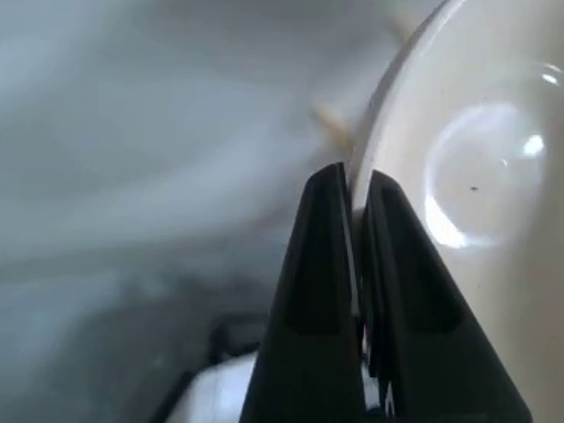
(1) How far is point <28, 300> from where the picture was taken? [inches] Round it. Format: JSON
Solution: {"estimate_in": 30}
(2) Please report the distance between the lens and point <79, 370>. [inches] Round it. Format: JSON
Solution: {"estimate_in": 30}
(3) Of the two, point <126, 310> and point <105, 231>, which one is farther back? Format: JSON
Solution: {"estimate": "point <126, 310>"}
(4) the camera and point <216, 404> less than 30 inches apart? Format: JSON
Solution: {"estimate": true}
